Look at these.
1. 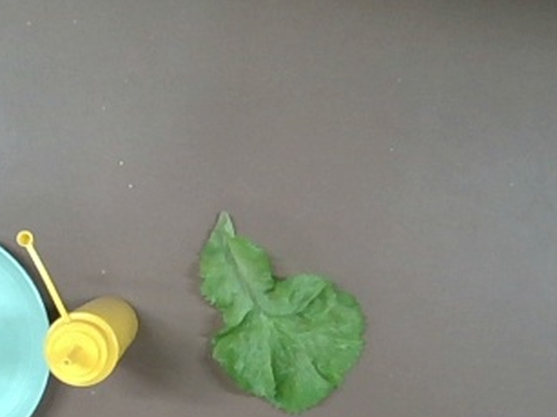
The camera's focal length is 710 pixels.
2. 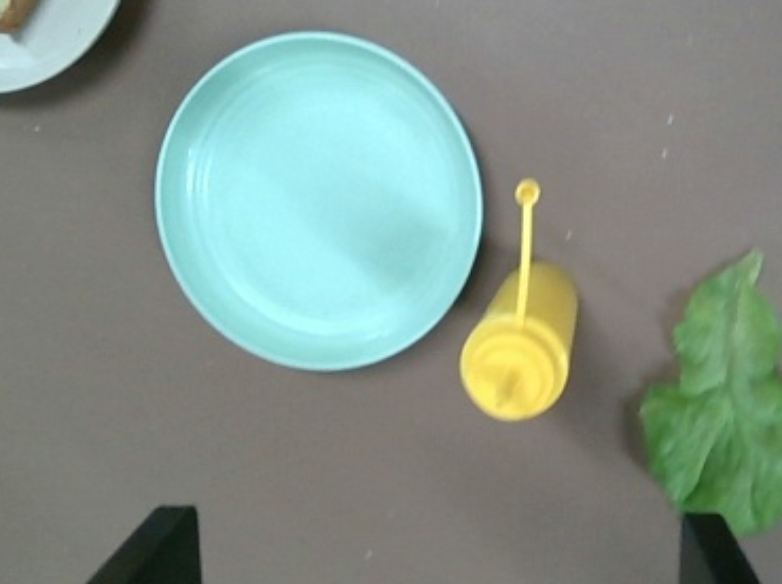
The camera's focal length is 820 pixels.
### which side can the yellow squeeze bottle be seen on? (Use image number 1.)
left

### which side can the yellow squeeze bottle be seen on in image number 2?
right

